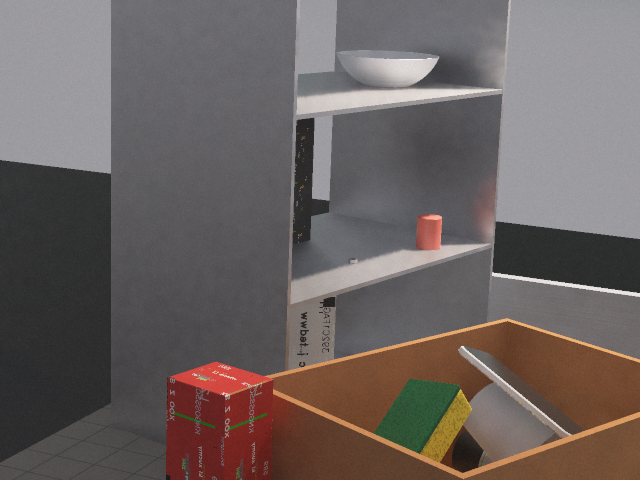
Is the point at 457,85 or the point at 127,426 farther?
the point at 457,85

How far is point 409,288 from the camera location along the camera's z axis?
183.2cm

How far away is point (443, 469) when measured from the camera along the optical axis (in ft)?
3.562

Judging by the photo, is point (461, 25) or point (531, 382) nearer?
point (531, 382)

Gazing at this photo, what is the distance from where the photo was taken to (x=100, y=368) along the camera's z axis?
372.1cm

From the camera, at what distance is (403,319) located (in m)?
1.847

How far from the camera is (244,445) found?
3.921ft

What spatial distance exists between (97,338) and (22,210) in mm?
1996

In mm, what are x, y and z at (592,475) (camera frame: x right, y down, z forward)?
(255, 220, 1193)

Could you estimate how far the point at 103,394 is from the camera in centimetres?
350.9

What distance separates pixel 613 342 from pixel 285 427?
71.1 cm

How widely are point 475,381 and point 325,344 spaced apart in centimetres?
22.0

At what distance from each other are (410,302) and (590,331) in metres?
0.257

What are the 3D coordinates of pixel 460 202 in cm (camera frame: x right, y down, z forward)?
(19.3, -5.2, 175.6)

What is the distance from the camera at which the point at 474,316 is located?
1.770 meters

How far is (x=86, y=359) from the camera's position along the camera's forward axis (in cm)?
379.6

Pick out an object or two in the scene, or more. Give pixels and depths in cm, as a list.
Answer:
- bowl (387, 68): 163.1 cm
- phone (521, 392): 130.0 cm

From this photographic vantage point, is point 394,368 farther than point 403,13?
No
